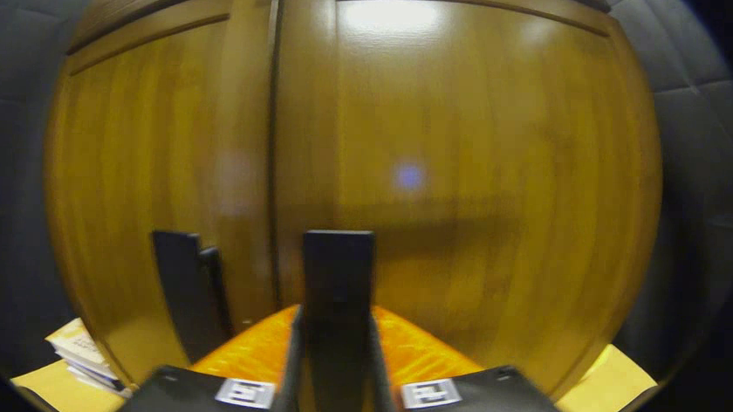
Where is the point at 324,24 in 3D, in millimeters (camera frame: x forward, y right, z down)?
(124, -20, -114)

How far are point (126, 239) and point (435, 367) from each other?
213 mm

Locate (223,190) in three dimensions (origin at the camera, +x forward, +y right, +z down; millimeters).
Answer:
(139, -78, -9)

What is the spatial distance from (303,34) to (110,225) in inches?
8.19

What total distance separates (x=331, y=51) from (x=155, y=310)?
0.773 feet

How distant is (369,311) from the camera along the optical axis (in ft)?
0.396

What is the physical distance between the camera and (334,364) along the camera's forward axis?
0.408 ft

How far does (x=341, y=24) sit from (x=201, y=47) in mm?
91

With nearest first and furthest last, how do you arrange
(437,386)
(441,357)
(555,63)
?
(437,386) → (441,357) → (555,63)

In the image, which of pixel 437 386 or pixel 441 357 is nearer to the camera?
pixel 437 386

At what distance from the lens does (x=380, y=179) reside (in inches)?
5.35

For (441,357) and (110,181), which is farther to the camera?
(110,181)

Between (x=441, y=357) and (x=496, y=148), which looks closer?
(x=441, y=357)

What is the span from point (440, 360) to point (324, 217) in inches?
3.65

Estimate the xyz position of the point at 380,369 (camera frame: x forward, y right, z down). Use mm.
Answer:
(82, 6, 64)

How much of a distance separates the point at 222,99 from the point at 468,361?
7.23 inches

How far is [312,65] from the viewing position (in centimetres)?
12.8

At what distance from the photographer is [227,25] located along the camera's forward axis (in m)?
0.124

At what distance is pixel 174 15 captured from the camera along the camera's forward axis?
4.81 inches

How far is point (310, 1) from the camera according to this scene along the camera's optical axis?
0.121 meters

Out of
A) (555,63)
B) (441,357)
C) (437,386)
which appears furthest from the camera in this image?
(555,63)

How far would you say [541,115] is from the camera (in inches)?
5.05

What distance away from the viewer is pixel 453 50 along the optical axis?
0.125m
